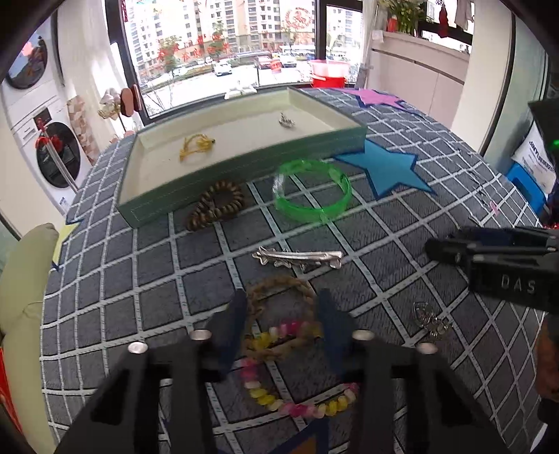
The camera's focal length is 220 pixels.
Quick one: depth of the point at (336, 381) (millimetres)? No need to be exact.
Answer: The point at (336, 381) sits about 106 millimeters away.
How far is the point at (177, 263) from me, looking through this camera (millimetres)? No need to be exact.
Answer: About 159 millimeters.
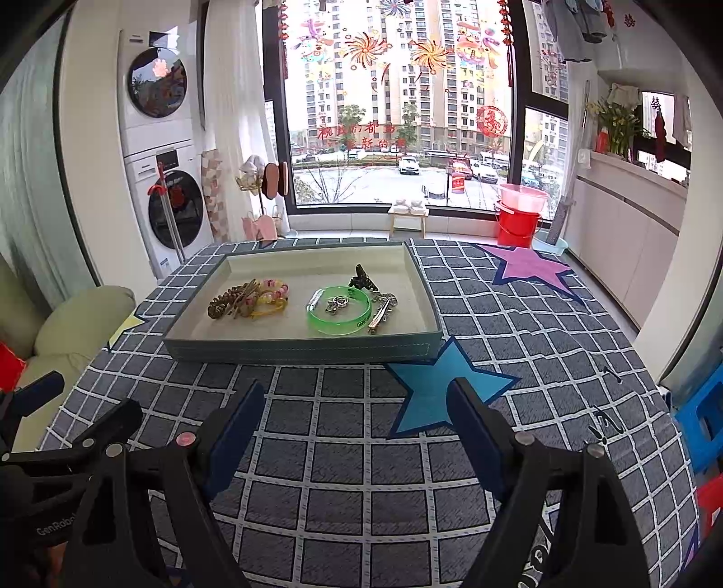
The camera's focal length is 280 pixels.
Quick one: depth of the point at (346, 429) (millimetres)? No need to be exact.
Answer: The point at (346, 429) sits about 206 millimeters away.
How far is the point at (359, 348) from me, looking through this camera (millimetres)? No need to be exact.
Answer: About 248 millimeters.
